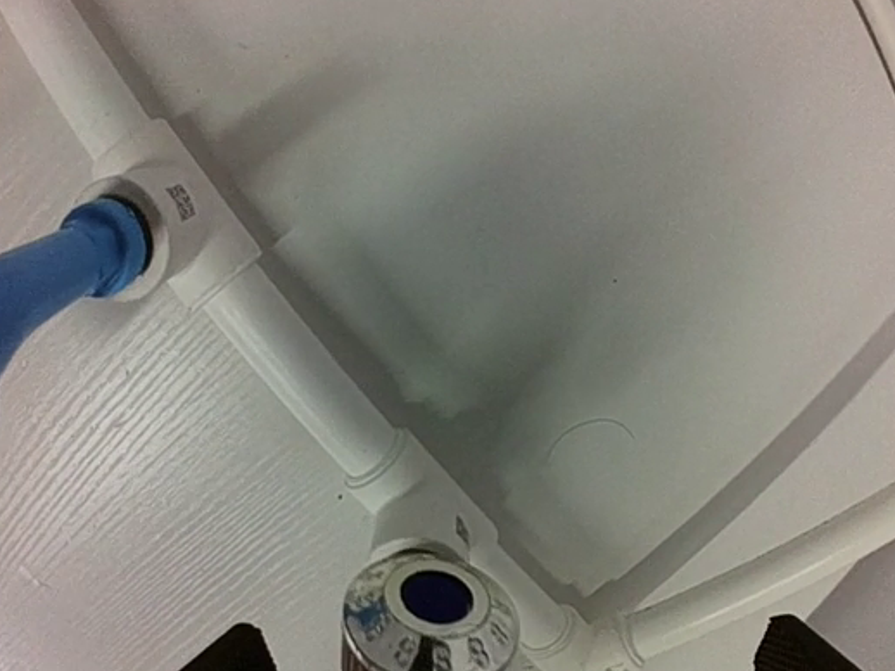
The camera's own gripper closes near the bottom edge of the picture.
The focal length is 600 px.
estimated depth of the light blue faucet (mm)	125
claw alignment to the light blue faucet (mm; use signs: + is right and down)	(-108, -56)
